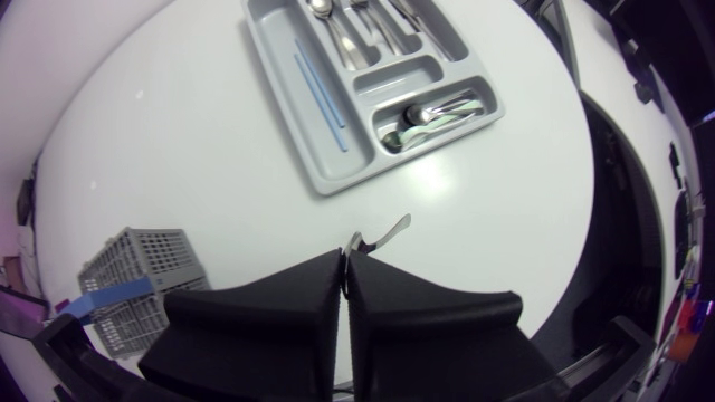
The distance from the camera to the spot at (555, 221) comes out to 304 mm.
Looking through the camera, the spot at (516, 152) is about 321 mm away.
Measured from the camera, the spot at (368, 72) is 296 mm away.
In camera coordinates, the spot at (397, 161) has a depth of 295 mm.
Along the camera's viewing axis, the spot at (258, 36) is 301 mm out.
Seen from the camera, the spot at (258, 214) lies at a depth of 327 mm.
In camera coordinates, the spot at (482, 278) has a depth of 303 mm.
